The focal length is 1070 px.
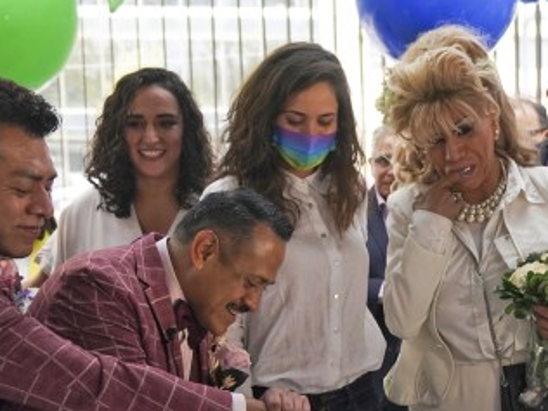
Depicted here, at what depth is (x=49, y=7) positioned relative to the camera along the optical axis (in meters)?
2.91

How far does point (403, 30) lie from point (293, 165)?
0.80 meters

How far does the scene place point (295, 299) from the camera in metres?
2.28

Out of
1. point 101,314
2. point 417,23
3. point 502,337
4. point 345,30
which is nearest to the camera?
point 101,314

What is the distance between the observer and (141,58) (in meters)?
5.26

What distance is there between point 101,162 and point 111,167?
3 centimetres

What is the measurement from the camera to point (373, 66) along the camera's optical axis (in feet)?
18.2

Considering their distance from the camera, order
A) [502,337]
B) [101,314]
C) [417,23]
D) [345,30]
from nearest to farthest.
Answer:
[101,314] → [502,337] → [417,23] → [345,30]

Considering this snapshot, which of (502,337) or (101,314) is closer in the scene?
(101,314)

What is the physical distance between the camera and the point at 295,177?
7.74ft

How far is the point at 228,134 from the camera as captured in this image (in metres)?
2.42

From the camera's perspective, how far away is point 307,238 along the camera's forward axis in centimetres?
232

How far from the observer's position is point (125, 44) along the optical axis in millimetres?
5238

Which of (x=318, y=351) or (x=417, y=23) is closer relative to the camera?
(x=318, y=351)

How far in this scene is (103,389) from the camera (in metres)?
1.61

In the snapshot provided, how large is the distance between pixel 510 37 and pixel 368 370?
370 centimetres

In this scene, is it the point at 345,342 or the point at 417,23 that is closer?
the point at 345,342

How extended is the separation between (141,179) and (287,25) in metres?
2.77

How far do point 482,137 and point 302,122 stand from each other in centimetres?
39

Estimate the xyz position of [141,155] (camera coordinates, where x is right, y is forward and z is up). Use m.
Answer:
(-0.31, 2.62, 0.12)

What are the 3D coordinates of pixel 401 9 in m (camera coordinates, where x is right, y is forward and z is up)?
(0.35, 2.93, 0.54)

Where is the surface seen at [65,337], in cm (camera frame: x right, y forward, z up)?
(-33, 176, -21)

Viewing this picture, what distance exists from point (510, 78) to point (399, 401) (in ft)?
12.0
